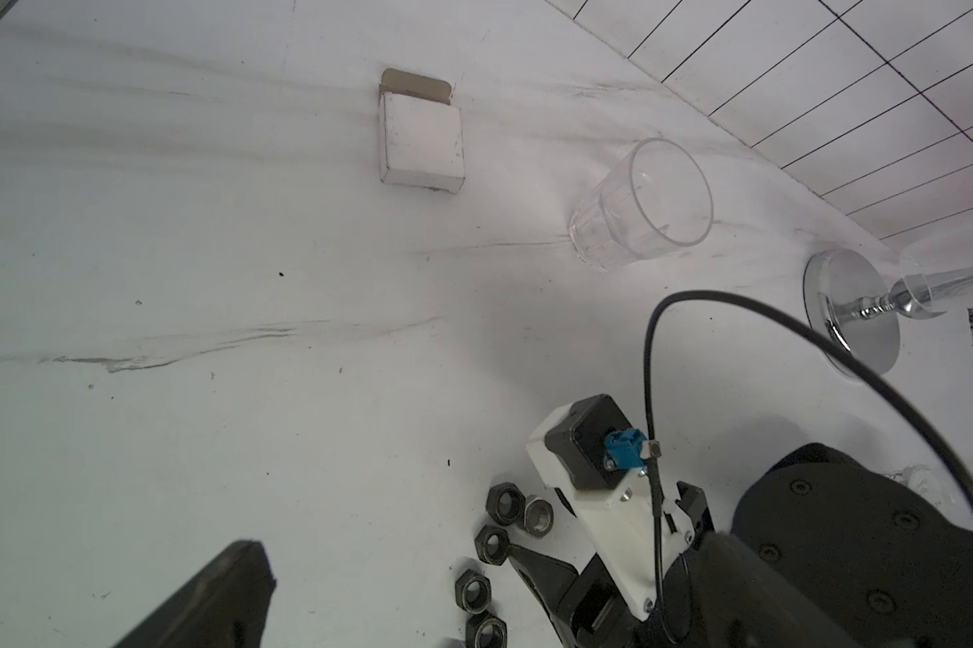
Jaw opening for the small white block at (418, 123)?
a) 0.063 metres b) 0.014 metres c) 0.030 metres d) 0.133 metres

a

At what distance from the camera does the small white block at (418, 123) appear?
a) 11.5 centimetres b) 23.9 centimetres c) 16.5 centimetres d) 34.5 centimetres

d

